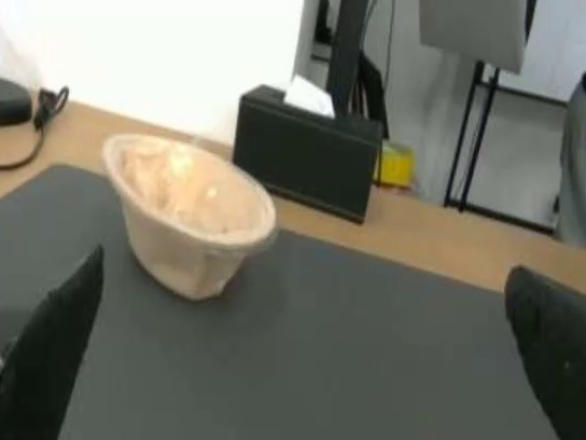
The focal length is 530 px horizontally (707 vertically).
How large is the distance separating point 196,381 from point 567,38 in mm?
2871

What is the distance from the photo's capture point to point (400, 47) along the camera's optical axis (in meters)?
3.23

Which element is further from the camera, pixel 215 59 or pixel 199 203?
pixel 215 59

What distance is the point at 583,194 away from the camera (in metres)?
1.33

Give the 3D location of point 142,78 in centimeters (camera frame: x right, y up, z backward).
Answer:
(-26.1, 18.3, -90.9)

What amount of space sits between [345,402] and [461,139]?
9.408 ft

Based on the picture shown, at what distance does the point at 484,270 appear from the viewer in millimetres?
701

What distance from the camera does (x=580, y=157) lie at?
133.4 cm

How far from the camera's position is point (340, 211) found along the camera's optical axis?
2.423ft

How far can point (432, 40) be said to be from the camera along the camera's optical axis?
7.462 feet

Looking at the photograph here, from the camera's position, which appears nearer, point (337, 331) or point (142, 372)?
point (142, 372)

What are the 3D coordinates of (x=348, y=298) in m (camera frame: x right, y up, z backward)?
(0.057, -0.061, -0.545)

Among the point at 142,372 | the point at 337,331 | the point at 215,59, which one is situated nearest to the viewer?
the point at 142,372

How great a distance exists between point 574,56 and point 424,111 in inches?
32.55

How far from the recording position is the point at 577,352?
4.24 inches

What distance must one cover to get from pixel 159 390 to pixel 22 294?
14.0 cm

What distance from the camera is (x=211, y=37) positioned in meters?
0.89

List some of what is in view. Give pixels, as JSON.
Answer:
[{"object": "bowl", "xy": [190, 207]}]
